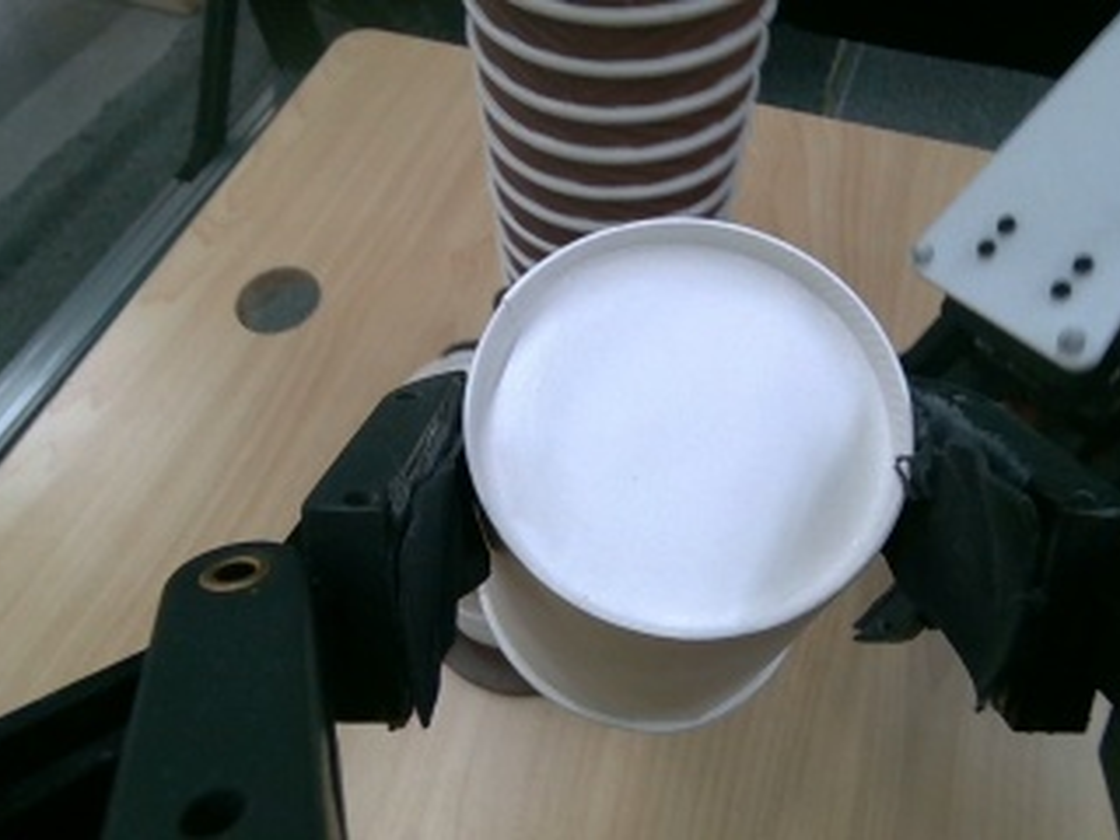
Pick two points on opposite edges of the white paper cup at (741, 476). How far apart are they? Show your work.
Physical size ~ 4.9 cm
Opposite edges: (474, 476), (897, 476)
Apparent size = 897 - 474 = 423 px
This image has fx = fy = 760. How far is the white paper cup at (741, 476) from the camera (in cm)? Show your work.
Depth = focal length * physical size / apparent size = 760 * 4.9 / 423 = 8.8 cm
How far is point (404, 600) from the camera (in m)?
0.076
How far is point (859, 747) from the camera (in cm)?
31.9
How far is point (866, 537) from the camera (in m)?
0.085
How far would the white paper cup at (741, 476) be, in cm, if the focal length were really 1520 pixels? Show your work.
Depth = focal length * physical size / apparent size = 1520 * 4.9 / 423 = 17.6 cm
